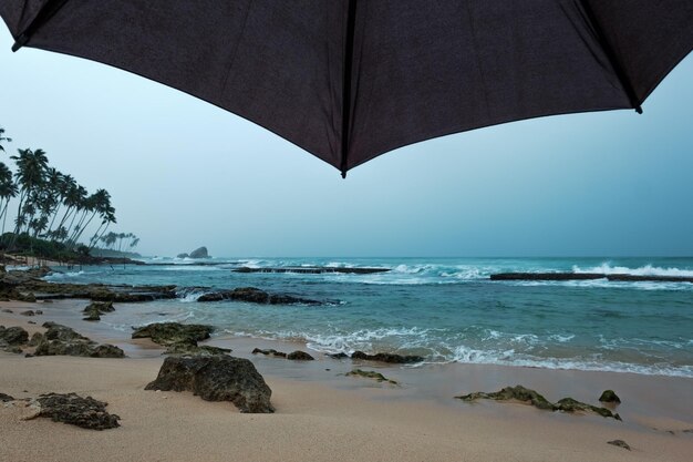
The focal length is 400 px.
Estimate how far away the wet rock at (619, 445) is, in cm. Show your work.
Opposite edges: (607, 441), (631, 448)
Actual size ≈ 31.2 cm
Size in the image = sqrt((631 - 607)^2 + (448 - 441)^2) = 25 px
Distance = focal length * actual size / size in the image = 400 * 31.2 / 25 = 499.2 cm
